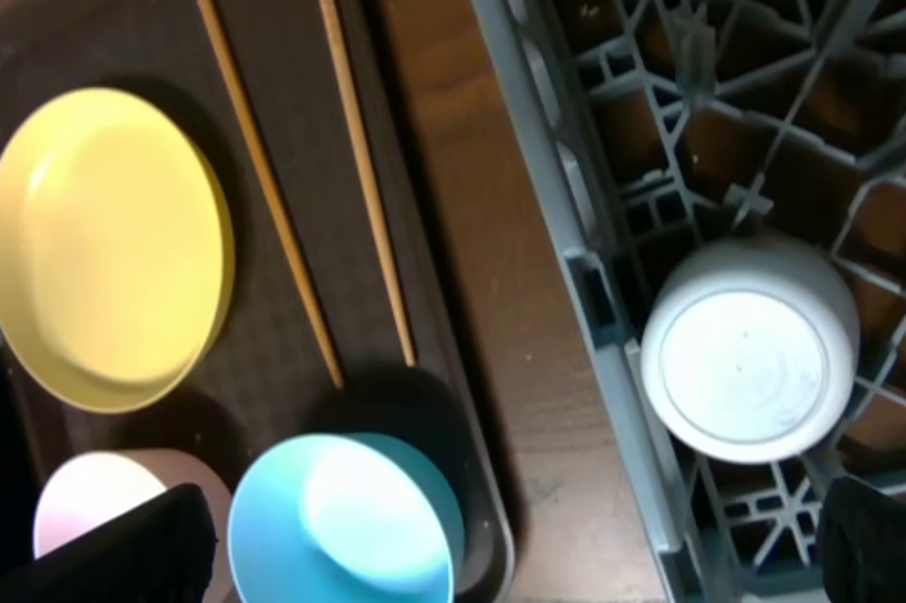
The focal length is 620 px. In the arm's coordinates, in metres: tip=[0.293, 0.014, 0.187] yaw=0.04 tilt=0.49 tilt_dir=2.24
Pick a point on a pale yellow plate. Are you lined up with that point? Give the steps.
Pale yellow plate: pixel (106, 227)
Where the gripper would land: (600, 414)
Gap right in the image ~ -0.309 m
Gap up in the image ~ 0.073 m
Image right, in the arm's axes = (cos(yaw), sin(yaw)) = (cos(0.04), sin(0.04)) = (0.999, 0.040)
Image up, in the arm's axes = (-sin(yaw), cos(yaw)) = (-0.040, 0.999)
Move = gap right * image right + gap up * image up = -0.309 * (0.999, 0.040) + 0.073 * (-0.040, 0.999) = (-0.312, 0.061) m
Goal = tip + move = (0.293, 0.014) + (-0.312, 0.061) = (-0.019, 0.075) m
Distance to move = sqrt((-0.312)**2 + 0.061**2) = 0.318 m
Lined up (within 0.02 m)? 0.318 >= 0.02, so no
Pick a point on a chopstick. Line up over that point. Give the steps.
Chopstick: pixel (209, 10)
Where the gripper would land: (600, 414)
Gap right in the image ~ -0.228 m
Gap up in the image ~ 0.189 m
Image right, in the arm's axes = (cos(yaw), sin(yaw)) = (cos(0.04), sin(0.04)) = (0.999, 0.040)
Image up, in the arm's axes = (-sin(yaw), cos(yaw)) = (-0.040, 0.999)
Move = gap right * image right + gap up * image up = -0.228 * (0.999, 0.040) + 0.189 * (-0.040, 0.999) = (-0.235, 0.180) m
Goal = tip + move = (0.293, 0.014) + (-0.235, 0.180) = (0.058, 0.194) m
Distance to move = sqrt((-0.235)**2 + 0.180**2) = 0.296 m
Lined up before the move (within 0.02 m)? 0.296 >= 0.02, so no
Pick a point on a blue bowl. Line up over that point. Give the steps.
Blue bowl: pixel (347, 539)
Where the gripper would land: (600, 414)
Gap right in the image ~ -0.150 m
Gap up in the image ~ -0.098 m
Image right, in the arm's axes = (cos(yaw), sin(yaw)) = (cos(0.04), sin(0.04)) = (0.999, 0.040)
Image up, in the arm's axes = (-sin(yaw), cos(yaw)) = (-0.040, 0.999)
Move = gap right * image right + gap up * image up = -0.150 * (0.999, 0.040) + (-0.098) * (-0.040, 0.999) = (-0.146, -0.104) m
Goal = tip + move = (0.293, 0.014) + (-0.146, -0.104) = (0.147, -0.090) m
Distance to move = sqrt((-0.146)**2 + (-0.104)**2) = 0.179 m
Lined up before the move (within 0.02 m)? 0.179 >= 0.02, so no
